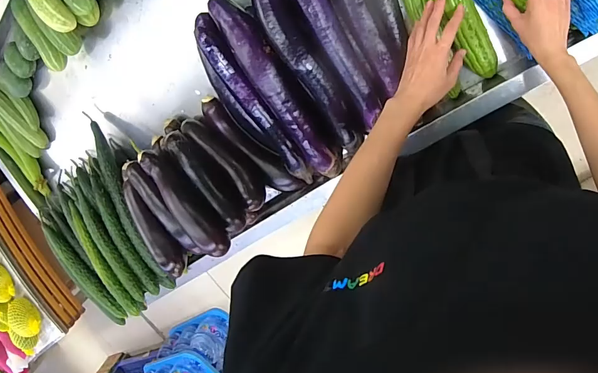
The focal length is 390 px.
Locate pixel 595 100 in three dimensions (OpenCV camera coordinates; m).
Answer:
(0.346, -0.107, 0.351)

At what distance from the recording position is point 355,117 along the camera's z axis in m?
0.586

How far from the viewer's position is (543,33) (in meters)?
0.378

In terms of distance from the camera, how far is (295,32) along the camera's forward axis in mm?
535

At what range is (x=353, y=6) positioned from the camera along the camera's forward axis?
0.517m

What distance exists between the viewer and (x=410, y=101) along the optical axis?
1.578 ft

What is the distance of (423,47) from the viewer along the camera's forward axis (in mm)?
481

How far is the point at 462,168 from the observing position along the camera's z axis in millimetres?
454

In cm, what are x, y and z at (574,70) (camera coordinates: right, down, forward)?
(33.7, -15.1, 37.7)

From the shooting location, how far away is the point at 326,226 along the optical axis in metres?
0.446

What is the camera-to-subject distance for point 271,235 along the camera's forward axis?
770 mm

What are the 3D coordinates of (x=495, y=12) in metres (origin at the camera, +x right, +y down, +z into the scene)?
(0.282, -0.268, 0.483)
